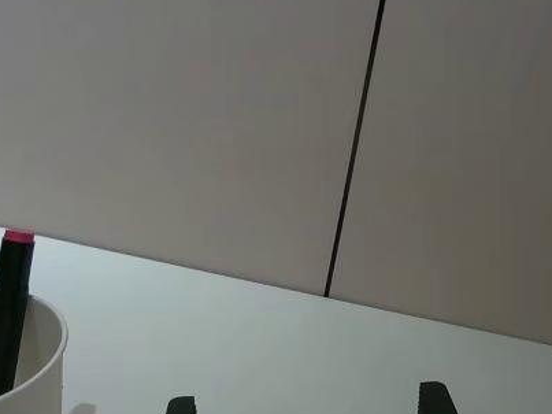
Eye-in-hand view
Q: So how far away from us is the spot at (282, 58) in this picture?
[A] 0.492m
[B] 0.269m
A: [A]
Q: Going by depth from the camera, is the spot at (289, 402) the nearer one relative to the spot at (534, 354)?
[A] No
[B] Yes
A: [B]
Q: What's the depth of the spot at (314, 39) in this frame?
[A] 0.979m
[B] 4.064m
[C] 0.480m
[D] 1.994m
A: [C]
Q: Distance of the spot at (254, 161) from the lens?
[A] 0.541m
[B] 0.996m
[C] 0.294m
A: [A]
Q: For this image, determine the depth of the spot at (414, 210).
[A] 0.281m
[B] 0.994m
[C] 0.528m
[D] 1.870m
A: [C]
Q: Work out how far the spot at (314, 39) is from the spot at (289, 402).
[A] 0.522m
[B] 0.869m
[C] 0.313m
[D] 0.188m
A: [C]
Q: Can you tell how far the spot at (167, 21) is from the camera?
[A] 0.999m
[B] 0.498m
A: [B]
